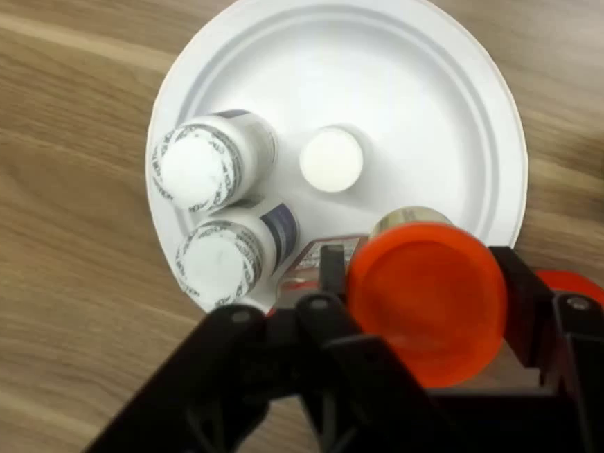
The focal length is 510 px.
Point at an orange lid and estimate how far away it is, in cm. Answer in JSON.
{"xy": [425, 280], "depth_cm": 15.3}
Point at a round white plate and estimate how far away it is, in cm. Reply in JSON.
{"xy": [330, 50], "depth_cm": 29.0}
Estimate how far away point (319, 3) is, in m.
0.271
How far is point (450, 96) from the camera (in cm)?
28.0
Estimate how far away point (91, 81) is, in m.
0.322
